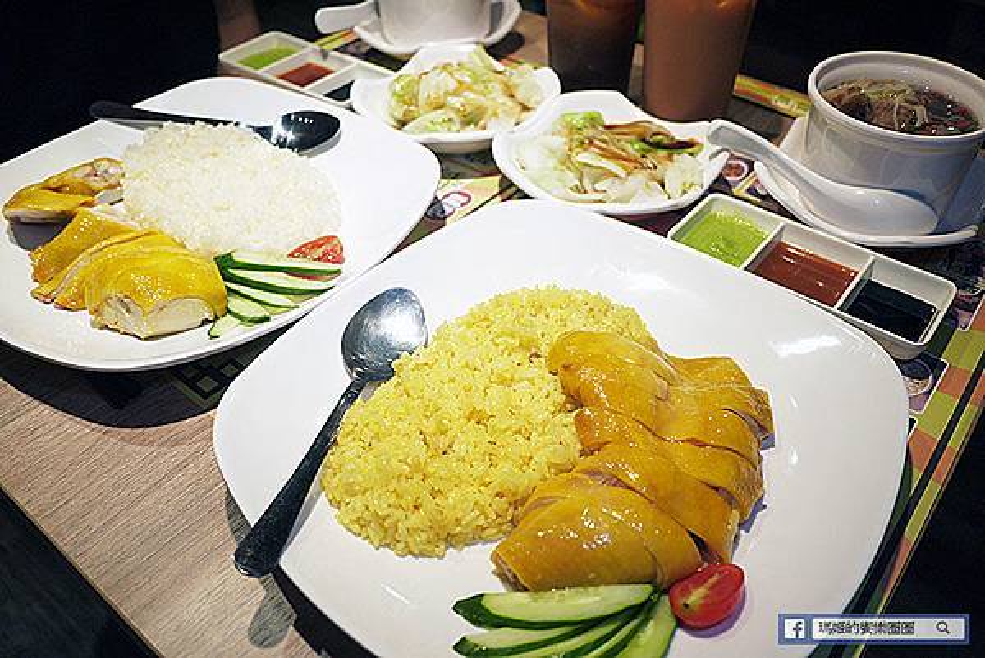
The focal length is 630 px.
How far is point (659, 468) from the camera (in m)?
0.24
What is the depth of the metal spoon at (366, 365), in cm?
29.0
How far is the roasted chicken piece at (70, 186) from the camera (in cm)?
38.8
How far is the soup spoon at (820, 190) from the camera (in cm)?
36.5
